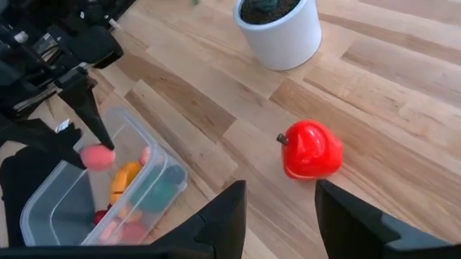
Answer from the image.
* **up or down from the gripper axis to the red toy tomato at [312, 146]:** down
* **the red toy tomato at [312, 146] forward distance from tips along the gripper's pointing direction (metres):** 0.127
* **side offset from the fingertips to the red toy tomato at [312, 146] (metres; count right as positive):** +0.038
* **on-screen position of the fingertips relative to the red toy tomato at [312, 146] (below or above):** below
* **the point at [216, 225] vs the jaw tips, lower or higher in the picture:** lower
